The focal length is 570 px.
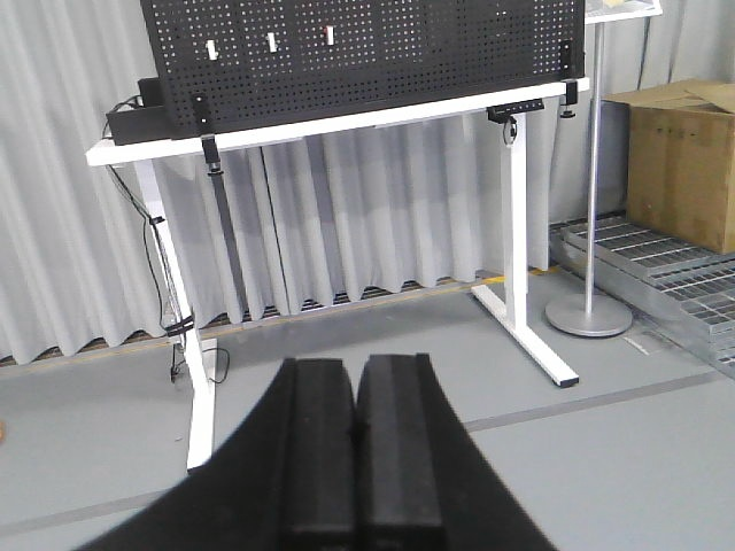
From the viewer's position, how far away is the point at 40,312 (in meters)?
2.06

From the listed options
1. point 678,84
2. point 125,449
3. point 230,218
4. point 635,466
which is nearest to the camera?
point 635,466

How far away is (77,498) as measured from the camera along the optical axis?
4.697 ft

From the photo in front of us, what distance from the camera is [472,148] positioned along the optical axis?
2.13m

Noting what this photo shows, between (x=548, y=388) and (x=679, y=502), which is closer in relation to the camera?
(x=679, y=502)

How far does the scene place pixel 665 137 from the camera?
1.95m

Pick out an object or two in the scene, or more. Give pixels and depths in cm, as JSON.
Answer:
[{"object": "grey floor", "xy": [643, 460], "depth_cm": 132.4}]

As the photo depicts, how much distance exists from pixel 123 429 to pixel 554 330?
4.576 feet

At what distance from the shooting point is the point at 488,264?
7.687 ft

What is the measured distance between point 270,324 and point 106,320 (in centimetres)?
59.0

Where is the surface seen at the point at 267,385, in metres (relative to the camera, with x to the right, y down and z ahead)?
(-0.284, 0.434, 1.808)

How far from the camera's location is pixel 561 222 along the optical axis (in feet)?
8.09

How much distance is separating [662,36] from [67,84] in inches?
87.16

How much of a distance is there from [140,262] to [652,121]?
73.96 inches

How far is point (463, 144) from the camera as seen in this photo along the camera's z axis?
82.13 inches

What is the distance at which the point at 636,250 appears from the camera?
6.418 ft

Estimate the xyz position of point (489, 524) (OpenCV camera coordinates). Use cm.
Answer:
(1.7, 3.5, 7.2)

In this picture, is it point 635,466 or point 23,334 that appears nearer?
point 635,466
